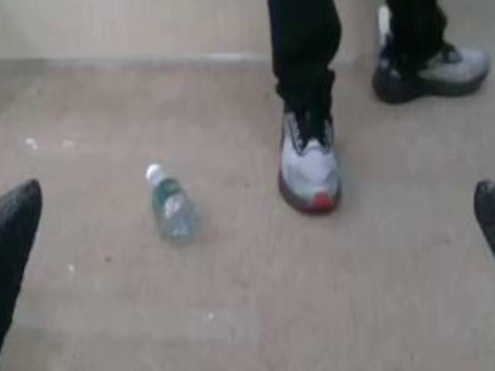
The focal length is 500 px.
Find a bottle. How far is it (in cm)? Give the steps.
Pixel: (173, 211)
Opposite edges: (159, 166), (185, 244)
Apparent size = sqrt((185 - 159)^2 + (244 - 166)^2) = 82 px
Actual size: about 15.0 cm
Depth = focal length * actual size / apparent size = 500 * 15.0 / 82 = 91.5 cm
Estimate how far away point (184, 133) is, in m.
1.133
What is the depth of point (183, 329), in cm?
70.3
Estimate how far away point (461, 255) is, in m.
0.773
